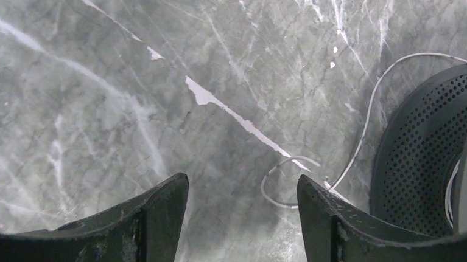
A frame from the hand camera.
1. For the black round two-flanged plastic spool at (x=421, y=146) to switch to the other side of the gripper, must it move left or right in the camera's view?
left
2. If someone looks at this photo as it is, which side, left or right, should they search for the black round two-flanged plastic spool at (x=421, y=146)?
right
